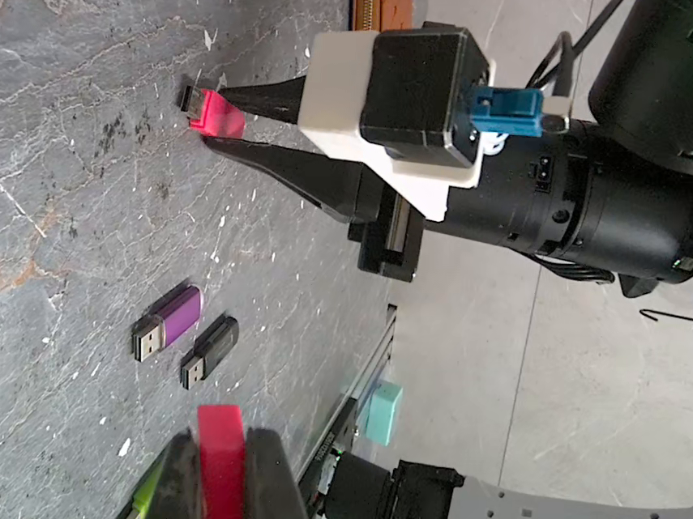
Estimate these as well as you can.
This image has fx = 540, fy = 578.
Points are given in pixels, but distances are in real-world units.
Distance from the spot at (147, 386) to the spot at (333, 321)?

About 317 mm

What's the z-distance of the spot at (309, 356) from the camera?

About 505 mm

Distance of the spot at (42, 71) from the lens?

About 150 mm

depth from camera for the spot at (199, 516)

About 84 mm

